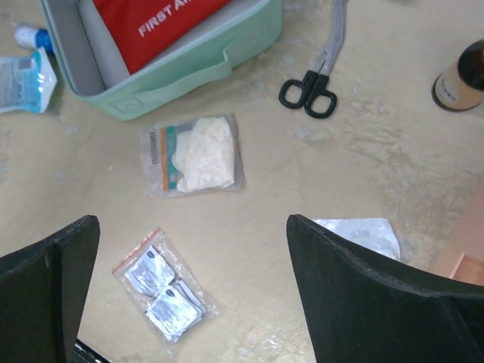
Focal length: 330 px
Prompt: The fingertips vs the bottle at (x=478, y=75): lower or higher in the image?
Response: lower

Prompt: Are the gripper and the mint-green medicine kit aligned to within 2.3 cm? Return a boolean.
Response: false

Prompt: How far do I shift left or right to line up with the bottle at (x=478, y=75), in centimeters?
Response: right by 23.1 cm

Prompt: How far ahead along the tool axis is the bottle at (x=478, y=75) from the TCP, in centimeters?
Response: about 15.4 cm

